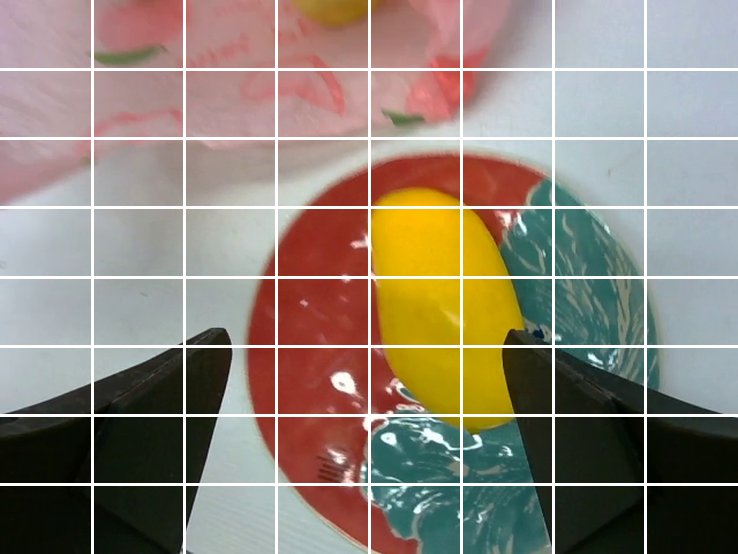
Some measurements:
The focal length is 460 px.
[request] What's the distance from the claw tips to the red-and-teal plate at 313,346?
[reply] The red-and-teal plate at 313,346 is 113 mm away.
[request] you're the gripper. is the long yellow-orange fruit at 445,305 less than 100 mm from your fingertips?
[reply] Yes.
